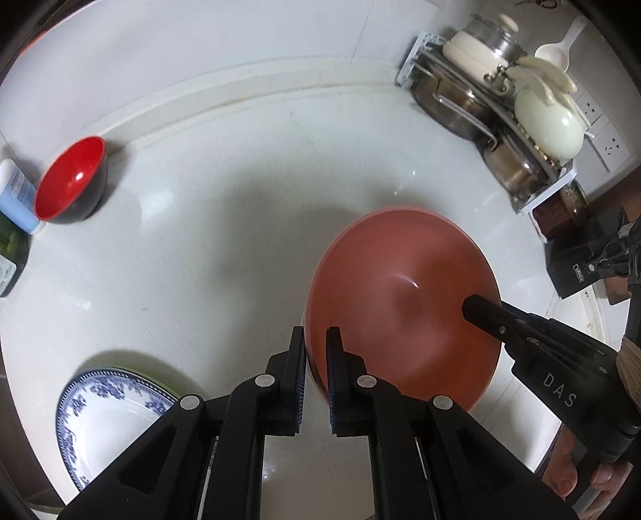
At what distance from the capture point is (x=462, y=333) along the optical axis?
0.143 m

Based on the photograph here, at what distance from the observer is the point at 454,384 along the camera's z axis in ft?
0.428

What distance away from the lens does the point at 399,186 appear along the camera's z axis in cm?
30.2

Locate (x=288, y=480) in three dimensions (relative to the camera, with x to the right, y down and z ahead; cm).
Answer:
(-2.7, 19.2, 16.5)

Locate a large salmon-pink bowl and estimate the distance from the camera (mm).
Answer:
[405,304], 156 mm

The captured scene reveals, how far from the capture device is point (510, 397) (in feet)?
0.756

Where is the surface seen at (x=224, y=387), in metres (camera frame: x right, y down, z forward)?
(-0.081, 0.100, 0.187)

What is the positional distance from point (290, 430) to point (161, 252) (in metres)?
0.223

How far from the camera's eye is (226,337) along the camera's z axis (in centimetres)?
20.2

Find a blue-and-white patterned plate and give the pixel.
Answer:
(108,420)

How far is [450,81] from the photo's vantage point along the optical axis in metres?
0.306

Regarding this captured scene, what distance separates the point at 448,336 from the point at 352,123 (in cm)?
33.3

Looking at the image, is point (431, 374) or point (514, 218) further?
point (514, 218)

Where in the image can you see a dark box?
(581, 260)

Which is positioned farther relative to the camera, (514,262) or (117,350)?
(514,262)

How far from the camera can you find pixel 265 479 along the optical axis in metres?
0.162

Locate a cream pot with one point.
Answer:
(544,123)

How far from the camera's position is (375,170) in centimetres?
30.2

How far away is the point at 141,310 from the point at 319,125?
33.1 cm

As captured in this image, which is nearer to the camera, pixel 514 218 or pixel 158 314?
pixel 158 314

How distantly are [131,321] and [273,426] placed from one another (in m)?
0.206
